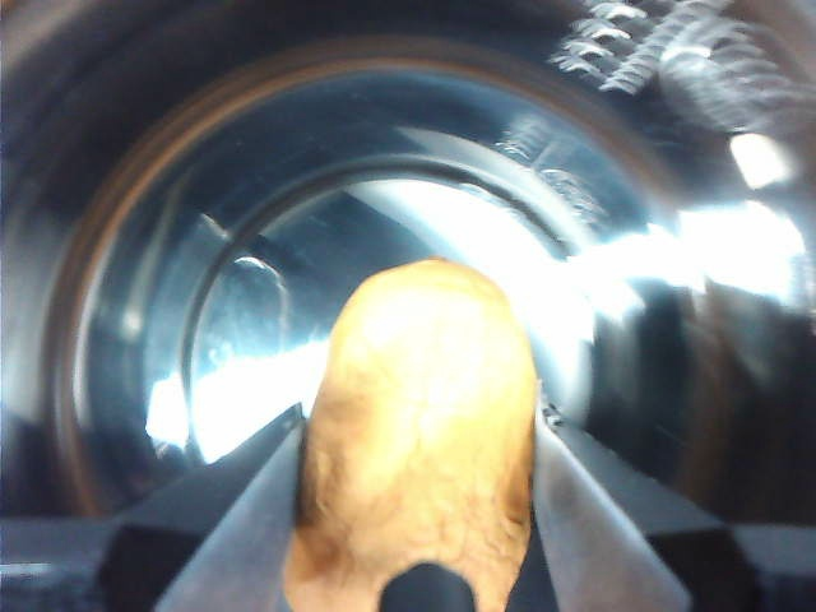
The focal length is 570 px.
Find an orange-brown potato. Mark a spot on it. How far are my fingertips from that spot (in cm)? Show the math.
Where the fingertips would meet: pixel (417, 415), depth ~ 13.4 cm
Orange-brown potato: pixel (417, 455), depth ~ 10.1 cm
Ahead = object depth - fingertip depth = 10.1 - 13.4 = -3.3 cm
Right of the fingertips ~ 0.0 cm
Down from the fingertips ~ 0.1 cm
Distance = sqrt(ahead**2 + right**2 + down**2) = sqrt((-3.3)**2 + 0.0**2 + 0.1**2) = 3.3 cm
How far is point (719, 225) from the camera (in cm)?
15.8
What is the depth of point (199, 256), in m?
0.179
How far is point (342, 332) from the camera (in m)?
0.112
